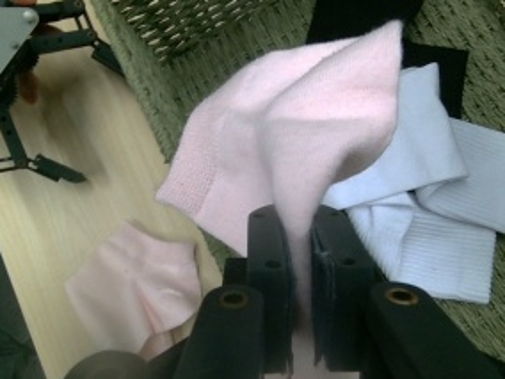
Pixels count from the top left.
How far should the jaws open to grab the pink cloth at <132, 289>? Round it. Reply in plain English.
Answer:
The pink cloth at <132, 289>: about 10cm.
How far away from the viewer does the pink cloth at <132, 289> sit? Round it. Reply in plain English.
Answer:
30cm, roughly.
